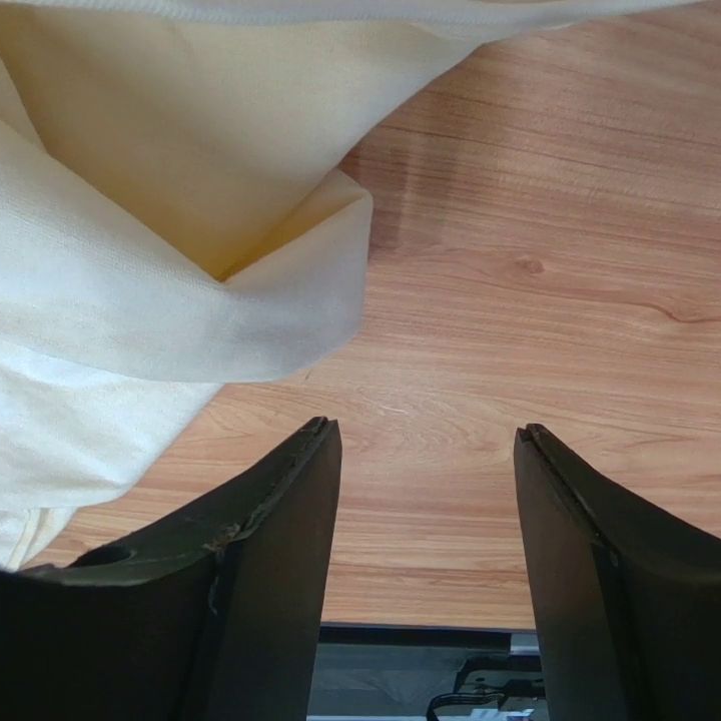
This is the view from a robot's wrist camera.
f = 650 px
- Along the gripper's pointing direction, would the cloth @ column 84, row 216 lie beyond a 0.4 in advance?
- Yep.
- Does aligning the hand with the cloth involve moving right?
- Nope.
